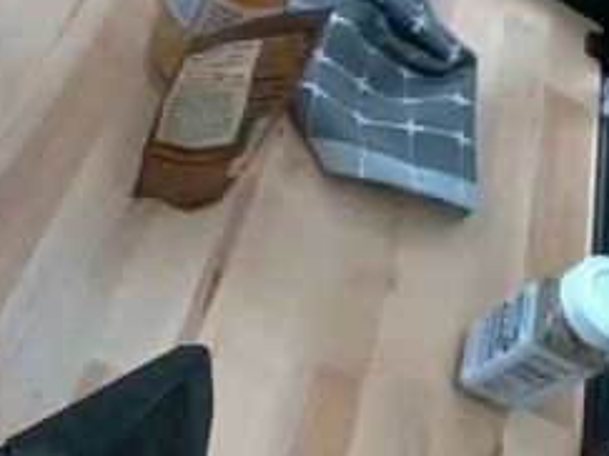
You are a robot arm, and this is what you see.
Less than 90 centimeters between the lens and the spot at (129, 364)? yes
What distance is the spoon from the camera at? No spoon in view, so I can't say.
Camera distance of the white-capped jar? Roughly 38.4 centimeters.
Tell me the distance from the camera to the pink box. No pink box in view, so I can't say.
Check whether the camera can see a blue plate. no
